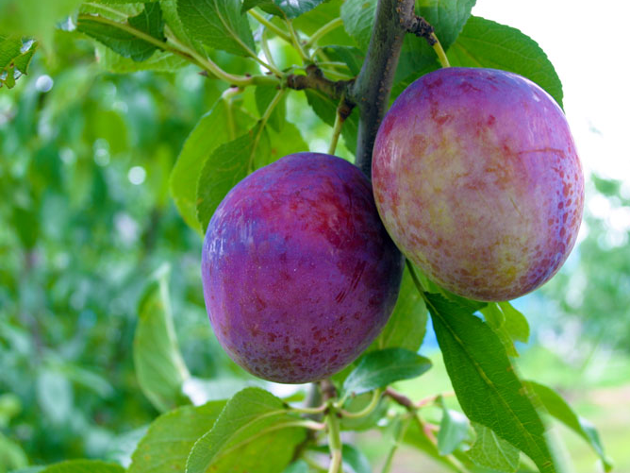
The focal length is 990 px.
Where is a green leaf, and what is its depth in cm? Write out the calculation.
Pixel: (159, 348)
Edges: (157, 271), (163, 411)
Apparent size = sqrt((163 - 157)**2 + (411 - 271)**2) = 140 px
Real size ~ 5.3 cm
Distance = focal length * real size / apparent size = 990 * 5.3 / 140 = 37.5 cm
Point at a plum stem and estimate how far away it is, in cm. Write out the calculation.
Pixel: (339, 124)
Edges: (330, 154), (344, 96)
Apparent size = sqrt((344 - 330)**2 + (154 - 96)**2) = 60 px
Real size ~ 1.5 cm
Distance = focal length * real size / apparent size = 990 * 1.5 / 60 = 24.8 cm
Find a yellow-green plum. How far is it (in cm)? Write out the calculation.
Pixel: (478, 181)
Edges: (435, 72), (523, 293)
Apparent size = sqrt((523 - 435)**2 + (293 - 72)**2) = 238 px
Real size ~ 5.2 cm
Distance = focal length * real size / apparent size = 990 * 5.2 / 238 = 21.6 cm
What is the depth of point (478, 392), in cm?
23.4
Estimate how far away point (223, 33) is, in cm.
25.5
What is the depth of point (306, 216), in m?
0.225
